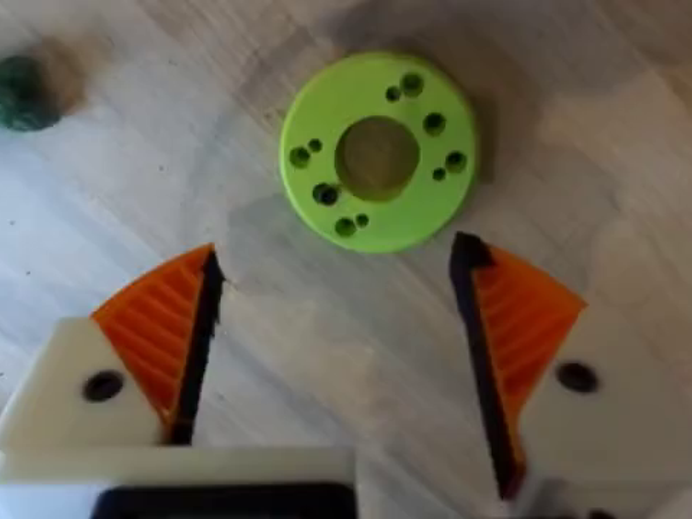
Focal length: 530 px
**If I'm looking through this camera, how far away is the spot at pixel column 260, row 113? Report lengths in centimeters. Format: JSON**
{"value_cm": 25.8}

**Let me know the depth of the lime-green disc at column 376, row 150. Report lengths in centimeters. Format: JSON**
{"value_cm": 25.5}

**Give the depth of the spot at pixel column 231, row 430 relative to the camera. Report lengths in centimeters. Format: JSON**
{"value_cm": 32.7}

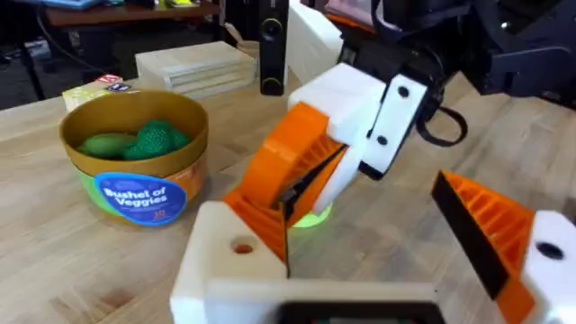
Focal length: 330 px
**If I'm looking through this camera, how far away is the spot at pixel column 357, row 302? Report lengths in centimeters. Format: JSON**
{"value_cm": 8.2}

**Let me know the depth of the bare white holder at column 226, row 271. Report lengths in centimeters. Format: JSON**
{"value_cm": 9.9}

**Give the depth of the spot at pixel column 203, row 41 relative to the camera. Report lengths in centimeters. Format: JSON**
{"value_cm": 302.4}

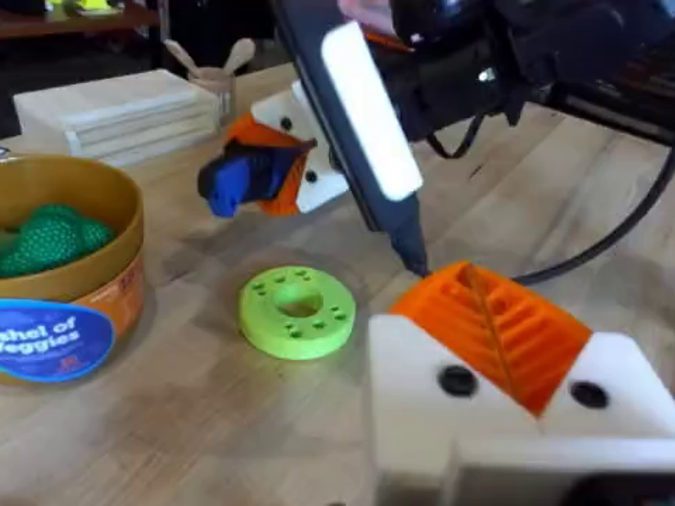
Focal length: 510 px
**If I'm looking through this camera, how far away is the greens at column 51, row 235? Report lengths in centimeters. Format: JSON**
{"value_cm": 28.6}

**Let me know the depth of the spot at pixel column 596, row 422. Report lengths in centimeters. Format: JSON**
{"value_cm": 10.5}

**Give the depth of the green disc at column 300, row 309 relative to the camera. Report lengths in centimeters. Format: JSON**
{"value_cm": 40.5}

